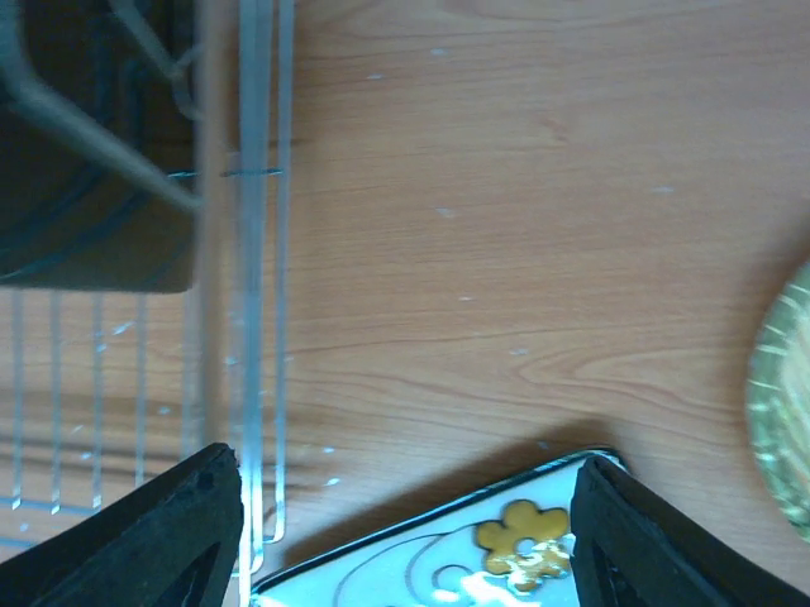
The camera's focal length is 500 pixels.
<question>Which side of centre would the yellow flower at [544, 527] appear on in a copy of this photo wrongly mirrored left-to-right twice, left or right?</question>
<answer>right</answer>
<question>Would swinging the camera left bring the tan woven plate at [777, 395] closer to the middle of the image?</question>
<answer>no</answer>
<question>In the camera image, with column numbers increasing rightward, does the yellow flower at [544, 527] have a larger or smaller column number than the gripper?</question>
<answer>larger</answer>
